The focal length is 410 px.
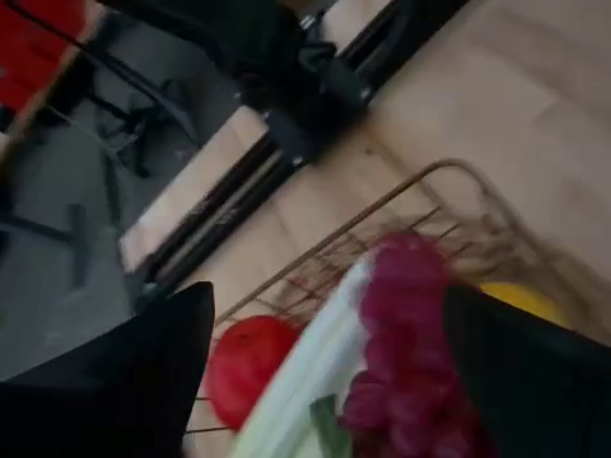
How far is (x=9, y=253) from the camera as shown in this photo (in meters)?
3.36

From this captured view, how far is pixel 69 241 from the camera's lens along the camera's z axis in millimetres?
2687

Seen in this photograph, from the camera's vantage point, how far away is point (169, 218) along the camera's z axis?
634 millimetres

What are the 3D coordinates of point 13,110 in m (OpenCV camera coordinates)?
(-1.217, -0.496, 1.686)

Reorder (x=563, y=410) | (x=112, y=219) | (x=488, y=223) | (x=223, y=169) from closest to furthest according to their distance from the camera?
1. (x=563, y=410)
2. (x=488, y=223)
3. (x=223, y=169)
4. (x=112, y=219)

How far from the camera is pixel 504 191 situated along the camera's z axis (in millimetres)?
356

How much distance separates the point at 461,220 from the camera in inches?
14.21

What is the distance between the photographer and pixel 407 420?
0.560ft

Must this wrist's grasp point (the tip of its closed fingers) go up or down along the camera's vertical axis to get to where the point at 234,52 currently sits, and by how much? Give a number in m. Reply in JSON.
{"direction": "up", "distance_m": 0.189}

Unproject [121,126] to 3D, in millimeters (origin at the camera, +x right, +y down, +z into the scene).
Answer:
(-1177, -655, 2614)

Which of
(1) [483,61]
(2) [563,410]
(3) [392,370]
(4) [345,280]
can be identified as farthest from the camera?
(1) [483,61]

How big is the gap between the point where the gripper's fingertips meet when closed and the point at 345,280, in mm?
130

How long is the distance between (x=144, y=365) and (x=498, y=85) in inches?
16.58

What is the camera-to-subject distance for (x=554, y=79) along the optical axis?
36.5cm

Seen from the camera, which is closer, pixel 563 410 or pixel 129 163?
pixel 563 410

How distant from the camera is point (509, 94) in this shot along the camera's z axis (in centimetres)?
38.5

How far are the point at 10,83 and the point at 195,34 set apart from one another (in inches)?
64.17

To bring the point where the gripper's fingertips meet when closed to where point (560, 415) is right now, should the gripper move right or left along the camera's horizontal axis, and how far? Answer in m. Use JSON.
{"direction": "right", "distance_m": 0.034}

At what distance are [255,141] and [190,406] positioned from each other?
0.51m

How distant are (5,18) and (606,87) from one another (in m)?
1.86

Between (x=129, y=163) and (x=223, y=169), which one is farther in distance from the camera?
(x=129, y=163)

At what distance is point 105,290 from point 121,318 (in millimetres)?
278

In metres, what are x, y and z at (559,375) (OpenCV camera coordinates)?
(0.042, 0.024, 0.068)

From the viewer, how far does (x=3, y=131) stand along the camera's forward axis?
5.660 ft

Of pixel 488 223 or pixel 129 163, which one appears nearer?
pixel 488 223

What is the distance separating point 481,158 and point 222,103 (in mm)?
1986

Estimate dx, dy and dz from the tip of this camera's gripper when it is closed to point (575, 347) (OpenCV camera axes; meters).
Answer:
(0.038, 0.000, -0.039)
